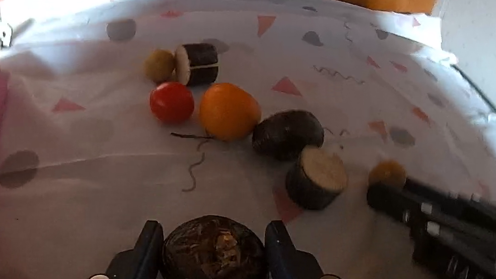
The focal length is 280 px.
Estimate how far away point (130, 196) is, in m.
0.146
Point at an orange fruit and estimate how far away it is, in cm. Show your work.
Location: (229, 111)
Edges: (203, 95), (252, 130)
Span in pixels = sqrt((252 - 203)^2 + (130 - 95)^2) = 60 px
Real span: about 3.7 cm
Depth = focal length * real span / span in pixels = 280 * 3.7 / 60 = 17.3 cm
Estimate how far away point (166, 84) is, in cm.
18.7
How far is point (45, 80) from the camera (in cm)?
20.8
